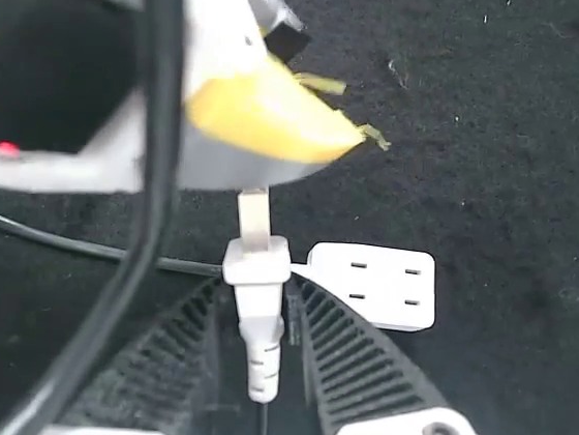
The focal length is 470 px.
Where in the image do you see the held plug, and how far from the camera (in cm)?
(254,280), 11.3 cm

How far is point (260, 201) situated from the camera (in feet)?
0.359

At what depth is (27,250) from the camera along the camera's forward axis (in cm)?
18.5

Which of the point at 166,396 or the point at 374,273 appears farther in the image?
the point at 374,273

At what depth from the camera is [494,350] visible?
0.197 meters

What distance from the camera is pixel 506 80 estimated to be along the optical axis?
23.9 cm

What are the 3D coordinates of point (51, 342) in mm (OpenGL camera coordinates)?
(-89, -46, -177)

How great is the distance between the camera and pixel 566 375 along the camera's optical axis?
197mm

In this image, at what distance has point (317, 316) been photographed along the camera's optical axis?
0.355 feet

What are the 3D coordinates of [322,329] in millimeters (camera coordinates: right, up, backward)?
(7, -25, -103)

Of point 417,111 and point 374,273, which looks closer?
point 374,273

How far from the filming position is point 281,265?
114 millimetres

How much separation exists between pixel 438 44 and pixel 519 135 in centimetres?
6.1

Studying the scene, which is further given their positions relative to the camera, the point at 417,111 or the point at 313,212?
the point at 417,111

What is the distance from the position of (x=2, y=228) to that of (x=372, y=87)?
0.563 ft

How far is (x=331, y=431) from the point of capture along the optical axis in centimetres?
7.7

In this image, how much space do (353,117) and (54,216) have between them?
0.136m

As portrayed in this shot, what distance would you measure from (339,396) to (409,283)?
10.3cm
